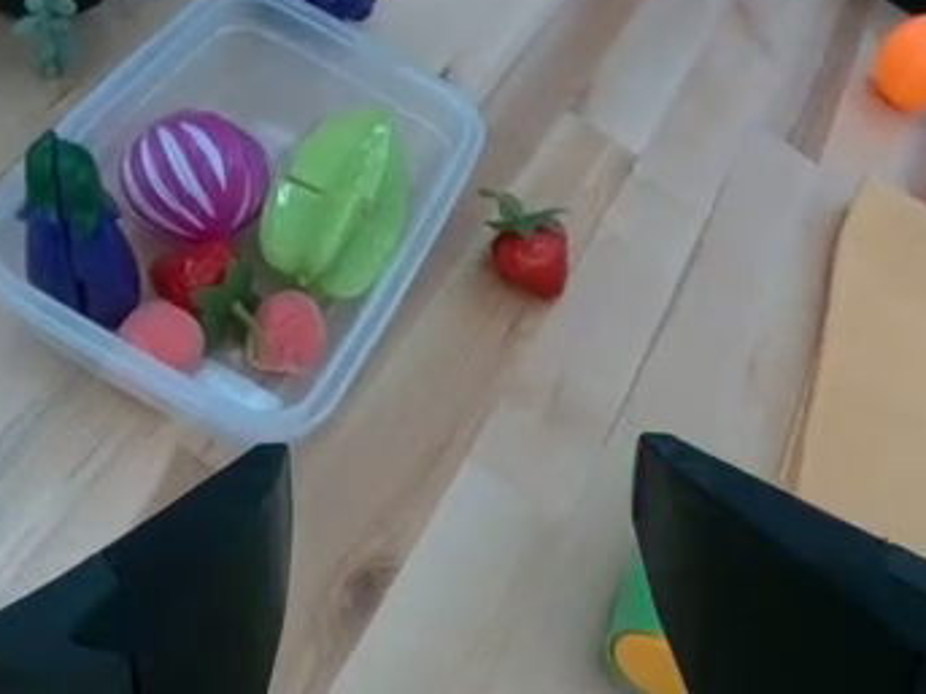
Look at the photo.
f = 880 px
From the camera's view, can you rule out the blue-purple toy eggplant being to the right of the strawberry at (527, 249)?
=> yes
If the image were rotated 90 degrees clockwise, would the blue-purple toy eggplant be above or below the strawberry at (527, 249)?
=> above
